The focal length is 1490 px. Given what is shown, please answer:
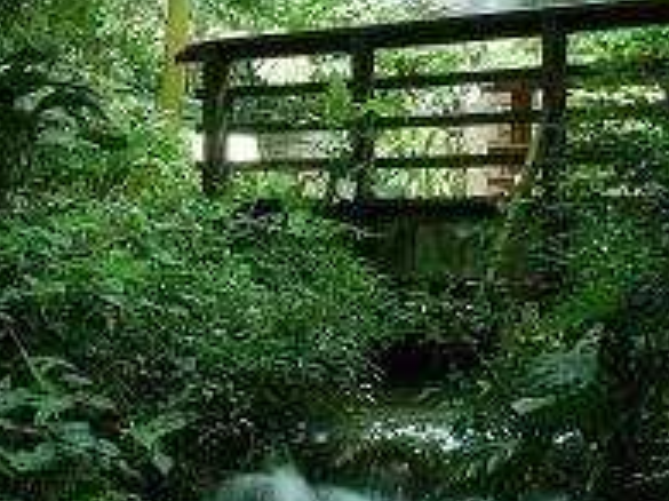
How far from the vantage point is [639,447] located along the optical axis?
463 cm

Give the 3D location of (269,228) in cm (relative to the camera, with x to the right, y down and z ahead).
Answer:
(-33, -11, 765)

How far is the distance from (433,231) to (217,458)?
2.82 m

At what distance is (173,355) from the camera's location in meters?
6.17

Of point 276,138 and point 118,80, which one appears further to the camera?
point 118,80

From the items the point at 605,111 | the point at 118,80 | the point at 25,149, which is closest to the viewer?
the point at 605,111

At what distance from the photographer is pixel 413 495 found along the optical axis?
20.3 feet

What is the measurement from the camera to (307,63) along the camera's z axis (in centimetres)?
1516

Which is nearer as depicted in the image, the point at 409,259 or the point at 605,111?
the point at 605,111

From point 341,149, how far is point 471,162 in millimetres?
975

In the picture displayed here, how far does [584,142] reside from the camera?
5084mm

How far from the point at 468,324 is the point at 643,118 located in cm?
207

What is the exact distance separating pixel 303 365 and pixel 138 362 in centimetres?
73

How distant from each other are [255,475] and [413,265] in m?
2.81

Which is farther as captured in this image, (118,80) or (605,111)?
(118,80)

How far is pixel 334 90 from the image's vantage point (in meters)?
8.72

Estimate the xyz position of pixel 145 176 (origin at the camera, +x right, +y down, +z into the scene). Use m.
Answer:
(-1.13, -0.44, 8.95)

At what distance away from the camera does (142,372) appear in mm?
6069

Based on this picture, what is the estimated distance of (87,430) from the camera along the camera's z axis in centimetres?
522

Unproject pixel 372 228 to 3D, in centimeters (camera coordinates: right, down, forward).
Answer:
(23, -13, 894)

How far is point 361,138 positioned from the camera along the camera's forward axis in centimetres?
908

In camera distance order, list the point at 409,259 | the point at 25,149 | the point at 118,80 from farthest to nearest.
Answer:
the point at 118,80 > the point at 409,259 > the point at 25,149

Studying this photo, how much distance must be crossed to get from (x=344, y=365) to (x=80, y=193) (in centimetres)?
170
